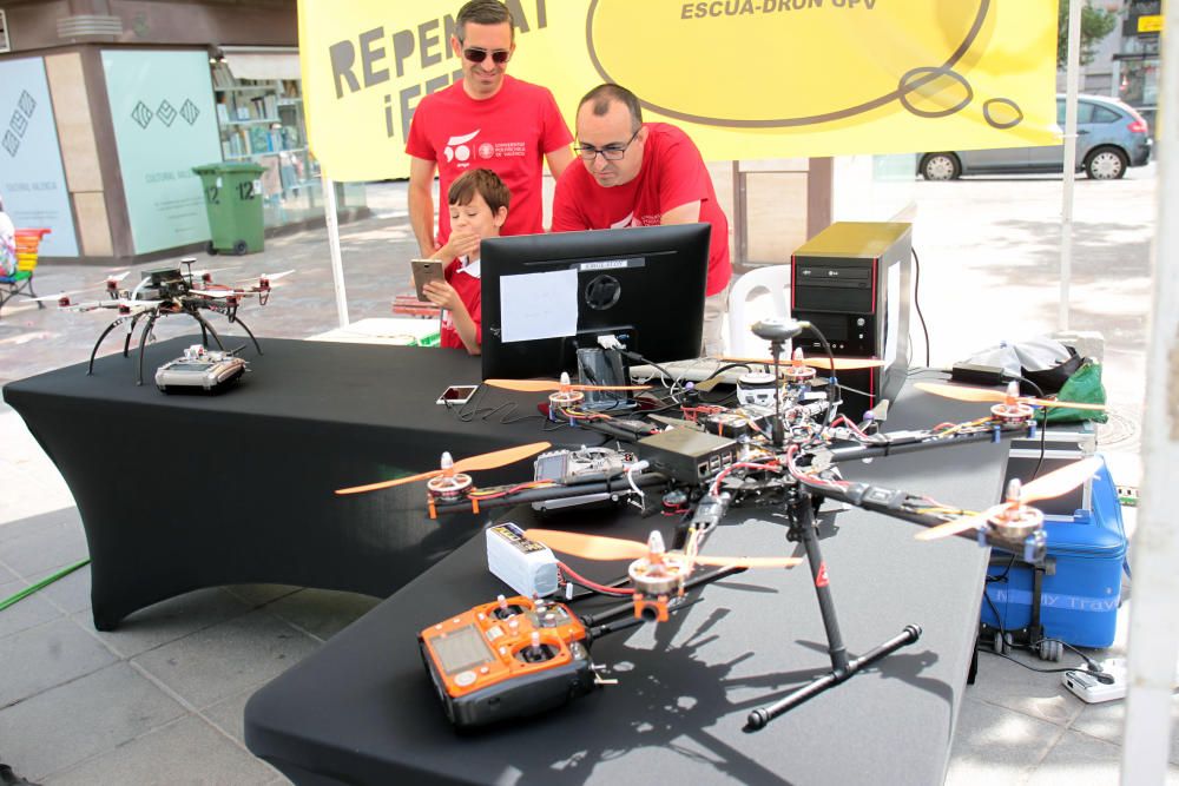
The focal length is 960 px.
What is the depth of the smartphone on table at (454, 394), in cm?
264.8
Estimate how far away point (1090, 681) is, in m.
2.637
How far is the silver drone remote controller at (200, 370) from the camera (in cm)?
289.5
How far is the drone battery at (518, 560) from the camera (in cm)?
161.1
